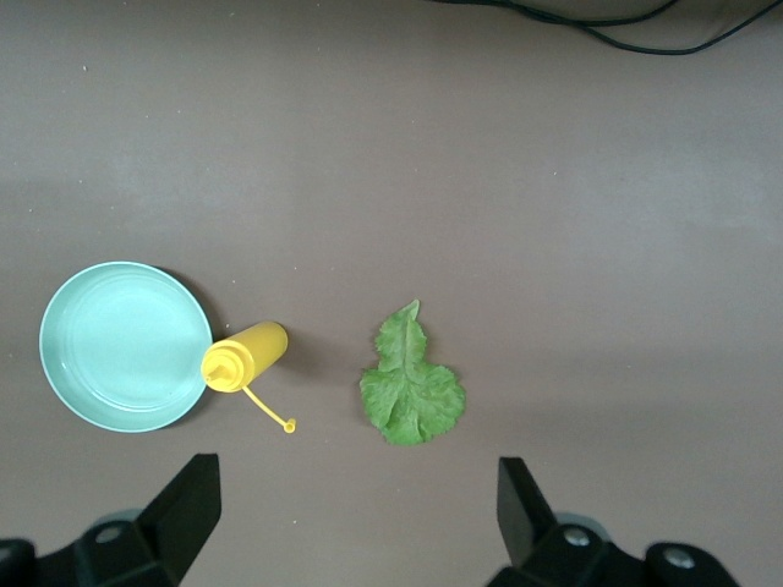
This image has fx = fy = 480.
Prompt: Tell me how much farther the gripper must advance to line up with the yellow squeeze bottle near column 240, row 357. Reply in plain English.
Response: 0.249 meters forward.

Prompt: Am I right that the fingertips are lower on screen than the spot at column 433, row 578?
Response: No.

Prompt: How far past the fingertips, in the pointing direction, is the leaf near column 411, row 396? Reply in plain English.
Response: 0.381 meters from the fingertips.

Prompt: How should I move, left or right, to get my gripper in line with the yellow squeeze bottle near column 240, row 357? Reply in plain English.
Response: Hmm, left.

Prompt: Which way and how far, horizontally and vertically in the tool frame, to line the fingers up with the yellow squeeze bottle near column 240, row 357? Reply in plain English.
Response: You'd move 0.121 meters to the left and 0.023 meters down.

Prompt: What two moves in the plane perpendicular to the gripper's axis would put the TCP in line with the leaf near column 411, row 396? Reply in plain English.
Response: To line the gripper up with the leaf near column 411, row 396 in its own frame, it should move 0.034 meters to the right and 0.103 meters down.

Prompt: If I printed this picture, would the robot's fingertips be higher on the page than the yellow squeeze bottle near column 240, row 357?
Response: No.

